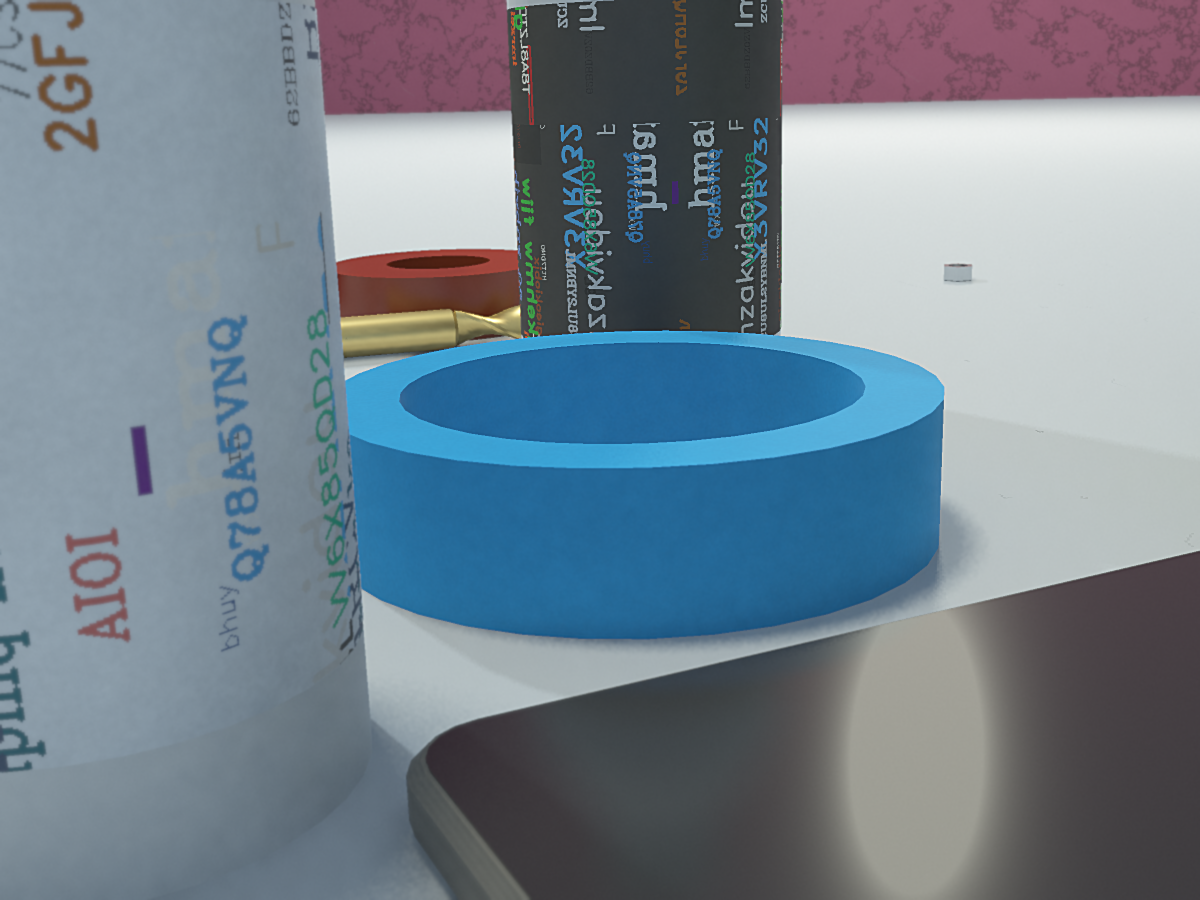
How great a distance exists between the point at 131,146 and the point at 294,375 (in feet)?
0.089

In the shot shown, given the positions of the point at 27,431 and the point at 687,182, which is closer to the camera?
the point at 27,431

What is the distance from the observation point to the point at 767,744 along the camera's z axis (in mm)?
141

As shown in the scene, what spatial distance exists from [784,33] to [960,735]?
2.968 meters

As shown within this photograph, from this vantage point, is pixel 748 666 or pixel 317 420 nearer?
pixel 317 420

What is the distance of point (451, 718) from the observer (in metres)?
0.167

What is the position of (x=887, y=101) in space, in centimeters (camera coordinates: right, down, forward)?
(59.7, -72.4, 291.5)

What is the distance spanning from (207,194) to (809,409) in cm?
15.0

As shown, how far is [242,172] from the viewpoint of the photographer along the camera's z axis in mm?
125

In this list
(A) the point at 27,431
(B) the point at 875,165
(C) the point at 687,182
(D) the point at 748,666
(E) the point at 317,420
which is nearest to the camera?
(A) the point at 27,431

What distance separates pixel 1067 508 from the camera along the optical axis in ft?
0.784

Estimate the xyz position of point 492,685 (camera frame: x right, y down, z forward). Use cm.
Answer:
(-1.3, 3.0, 17.6)

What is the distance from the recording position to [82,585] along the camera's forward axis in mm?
123

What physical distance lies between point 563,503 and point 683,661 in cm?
2.6

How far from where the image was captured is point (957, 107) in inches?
96.59

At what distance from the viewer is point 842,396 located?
9.53 inches

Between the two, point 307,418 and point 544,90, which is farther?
point 544,90

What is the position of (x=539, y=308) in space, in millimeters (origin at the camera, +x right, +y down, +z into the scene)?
(-14, -32, 315)

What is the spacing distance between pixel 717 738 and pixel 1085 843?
3.7cm

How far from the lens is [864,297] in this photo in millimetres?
464

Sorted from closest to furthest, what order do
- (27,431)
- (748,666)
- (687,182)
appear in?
(27,431) < (748,666) < (687,182)

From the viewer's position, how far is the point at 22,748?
12.5 centimetres

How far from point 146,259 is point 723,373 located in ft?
0.518
